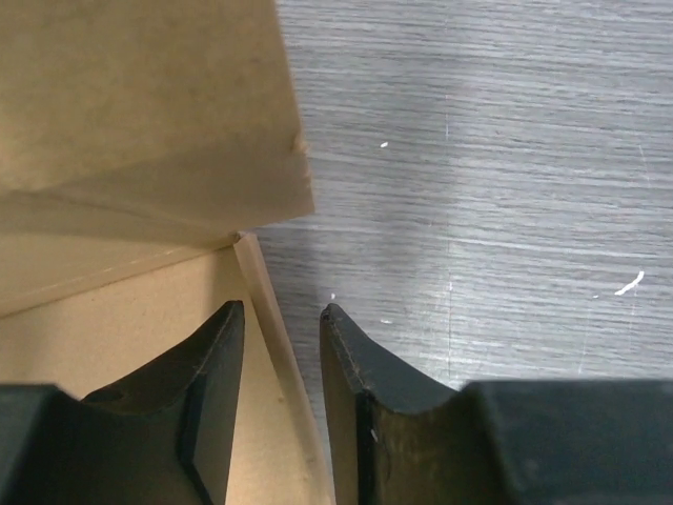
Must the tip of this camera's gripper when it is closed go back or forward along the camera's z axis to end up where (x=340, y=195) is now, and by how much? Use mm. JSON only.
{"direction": "forward", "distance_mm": 20}

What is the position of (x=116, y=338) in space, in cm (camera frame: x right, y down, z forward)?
(-8.4, 3.3, 16.5)

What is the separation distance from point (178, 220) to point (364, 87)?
8.7 centimetres

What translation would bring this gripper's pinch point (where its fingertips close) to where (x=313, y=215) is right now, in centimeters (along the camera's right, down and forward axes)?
(1.1, -3.4, 2.0)

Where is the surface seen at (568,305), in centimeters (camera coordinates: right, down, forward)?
(8.4, 1.9, 17.4)

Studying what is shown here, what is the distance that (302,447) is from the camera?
170 millimetres

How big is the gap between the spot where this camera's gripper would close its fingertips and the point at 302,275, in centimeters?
2.4

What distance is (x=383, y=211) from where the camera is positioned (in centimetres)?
16.9

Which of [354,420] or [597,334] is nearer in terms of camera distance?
[354,420]

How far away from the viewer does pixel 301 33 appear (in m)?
0.17

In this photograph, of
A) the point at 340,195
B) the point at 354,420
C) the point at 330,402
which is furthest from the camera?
the point at 340,195

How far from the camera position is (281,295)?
168 millimetres

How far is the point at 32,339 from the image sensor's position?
163mm

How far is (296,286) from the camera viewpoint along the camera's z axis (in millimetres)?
168

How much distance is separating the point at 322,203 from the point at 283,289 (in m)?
0.04

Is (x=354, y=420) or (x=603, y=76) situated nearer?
(x=354, y=420)

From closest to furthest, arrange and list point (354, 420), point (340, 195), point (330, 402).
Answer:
point (354, 420) < point (330, 402) < point (340, 195)

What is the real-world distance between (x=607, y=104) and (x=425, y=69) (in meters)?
0.07

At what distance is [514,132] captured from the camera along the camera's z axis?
0.559 ft

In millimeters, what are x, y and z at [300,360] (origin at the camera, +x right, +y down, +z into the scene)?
(-14, 40, 170)

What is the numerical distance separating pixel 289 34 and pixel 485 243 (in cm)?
10.4

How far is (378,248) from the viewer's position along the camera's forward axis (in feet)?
0.56

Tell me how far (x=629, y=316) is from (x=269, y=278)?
13.1 centimetres

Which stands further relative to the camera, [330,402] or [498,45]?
[498,45]

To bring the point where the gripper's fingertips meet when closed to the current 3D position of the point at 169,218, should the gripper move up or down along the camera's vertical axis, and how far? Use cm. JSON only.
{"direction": "up", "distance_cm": 2.9}

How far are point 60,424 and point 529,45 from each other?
184mm

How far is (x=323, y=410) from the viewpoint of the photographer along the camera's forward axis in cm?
17.1
